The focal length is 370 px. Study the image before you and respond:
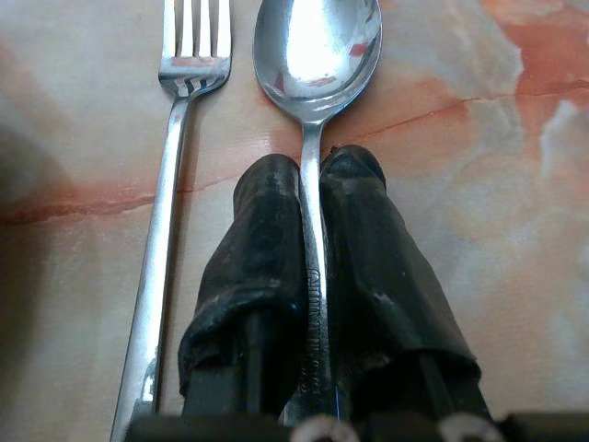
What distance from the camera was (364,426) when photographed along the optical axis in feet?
0.291

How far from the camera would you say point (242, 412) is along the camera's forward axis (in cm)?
9.1

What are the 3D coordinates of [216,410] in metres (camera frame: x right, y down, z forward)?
(-0.019, 0.048, 0.092)

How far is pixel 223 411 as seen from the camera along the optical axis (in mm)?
92

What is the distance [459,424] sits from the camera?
3.32 inches

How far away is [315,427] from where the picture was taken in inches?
3.69

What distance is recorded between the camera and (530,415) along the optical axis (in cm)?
8.1

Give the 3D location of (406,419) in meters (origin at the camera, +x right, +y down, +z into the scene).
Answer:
(0.026, 0.046, 0.084)

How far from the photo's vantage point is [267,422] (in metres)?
0.082

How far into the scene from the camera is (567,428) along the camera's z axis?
79 millimetres
